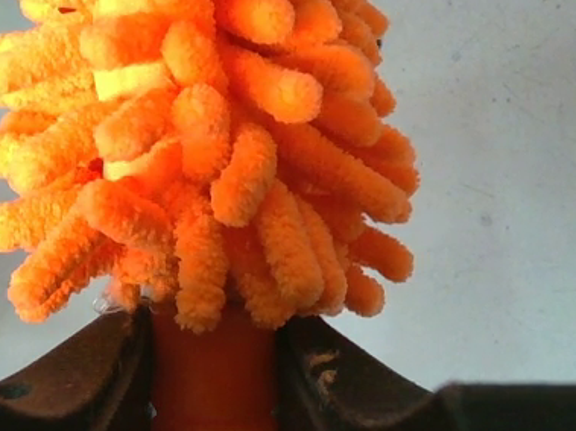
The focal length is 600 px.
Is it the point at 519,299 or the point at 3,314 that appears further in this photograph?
the point at 3,314

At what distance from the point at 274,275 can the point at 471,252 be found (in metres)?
0.27

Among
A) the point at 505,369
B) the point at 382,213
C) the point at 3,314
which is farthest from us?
the point at 3,314

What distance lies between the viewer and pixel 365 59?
109 mm

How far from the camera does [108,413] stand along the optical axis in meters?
0.07

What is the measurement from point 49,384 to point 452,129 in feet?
1.07

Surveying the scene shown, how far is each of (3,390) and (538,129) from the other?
0.33 m

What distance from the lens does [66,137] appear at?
0.09 metres

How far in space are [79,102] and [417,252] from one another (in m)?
0.29

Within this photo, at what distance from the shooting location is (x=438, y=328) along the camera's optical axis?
35.6cm

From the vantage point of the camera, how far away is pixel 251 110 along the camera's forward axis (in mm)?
100

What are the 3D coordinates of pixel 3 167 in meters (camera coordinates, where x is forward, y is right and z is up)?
(0.097, -0.048, 0.008)

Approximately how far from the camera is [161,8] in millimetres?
91

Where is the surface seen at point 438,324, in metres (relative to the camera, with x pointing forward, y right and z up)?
(0.357, 0.086, -0.063)

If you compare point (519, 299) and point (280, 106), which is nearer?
point (280, 106)

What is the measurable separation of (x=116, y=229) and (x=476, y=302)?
11.54 inches

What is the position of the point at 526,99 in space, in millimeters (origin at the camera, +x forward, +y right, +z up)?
(348, 131, 64)

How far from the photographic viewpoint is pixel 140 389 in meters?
0.09

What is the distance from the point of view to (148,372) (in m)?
0.10

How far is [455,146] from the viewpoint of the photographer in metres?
0.37

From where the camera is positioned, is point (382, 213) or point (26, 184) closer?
point (26, 184)

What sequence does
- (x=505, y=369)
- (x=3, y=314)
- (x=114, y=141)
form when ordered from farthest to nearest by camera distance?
(x=3, y=314) > (x=505, y=369) > (x=114, y=141)

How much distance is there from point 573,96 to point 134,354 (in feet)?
1.02
